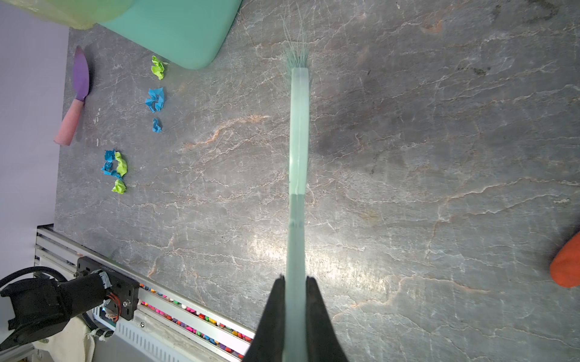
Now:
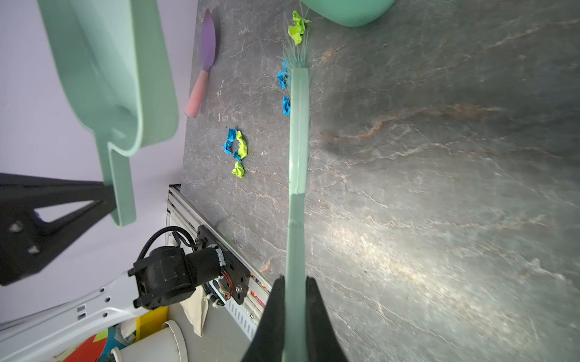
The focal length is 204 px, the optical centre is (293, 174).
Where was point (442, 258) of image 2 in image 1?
[258, 209]
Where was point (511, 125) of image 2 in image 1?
[273, 124]
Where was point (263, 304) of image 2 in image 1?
[156, 309]
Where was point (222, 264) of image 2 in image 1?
[107, 286]
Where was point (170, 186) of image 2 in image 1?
[40, 228]
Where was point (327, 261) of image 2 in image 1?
[199, 241]
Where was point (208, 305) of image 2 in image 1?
[94, 343]
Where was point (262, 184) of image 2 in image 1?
[143, 194]
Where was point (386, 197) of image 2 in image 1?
[227, 179]
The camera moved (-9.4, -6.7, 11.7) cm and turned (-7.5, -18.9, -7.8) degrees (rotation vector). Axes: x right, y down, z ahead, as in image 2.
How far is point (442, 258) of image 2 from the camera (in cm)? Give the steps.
In image 1: (258, 209)
Lens distortion: small
With the camera's turn undone = (258, 209) rotated by (7.5, 18.9, 7.8) degrees = (323, 181)
Shift in x = 323 - 442 = -119 px
Pixels from centre = 323 - 293 = 30 px
Depth = (focal length * move right - pixels from centre * move ahead) / shift = (204 * (-9.4) - 30 * 11.7) / (-119) = (-1917.6 - 351) / (-119) = -2268.6 / (-119) = 19.1 cm
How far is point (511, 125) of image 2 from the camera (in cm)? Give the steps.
In image 1: (273, 124)
Lens distortion: small
With the camera's turn undone = (273, 124) rotated by (7.5, 18.9, 7.8) degrees = (351, 95)
Shift in x = 351 - 511 = -160 px
Pixels from centre = 351 - 293 = 58 px
Depth = (focal length * move right - pixels from centre * move ahead) / shift = (204 * (-9.4) - 58 * 11.7) / (-160) = (-1917.6 - 678.6) / (-160) = -2596.2 / (-160) = 16.2 cm
